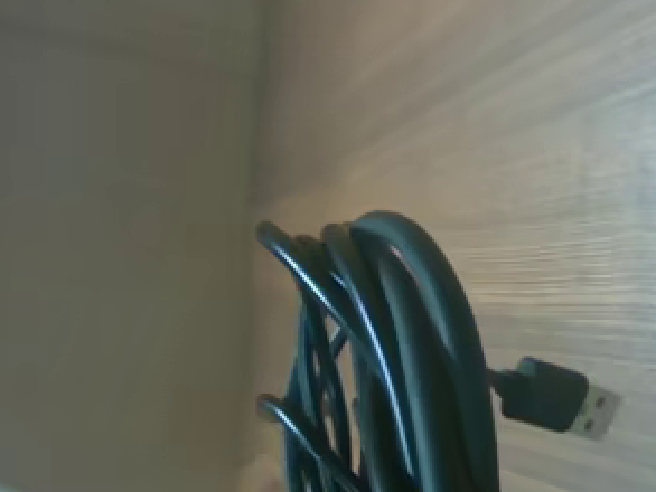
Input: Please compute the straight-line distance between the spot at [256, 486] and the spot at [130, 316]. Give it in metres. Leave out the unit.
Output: 0.237
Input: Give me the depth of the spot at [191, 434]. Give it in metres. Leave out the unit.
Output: 0.886
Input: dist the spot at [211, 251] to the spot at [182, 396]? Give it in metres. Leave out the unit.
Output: 0.172
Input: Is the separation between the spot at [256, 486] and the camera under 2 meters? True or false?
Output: true
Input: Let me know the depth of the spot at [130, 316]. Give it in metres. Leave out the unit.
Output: 0.866
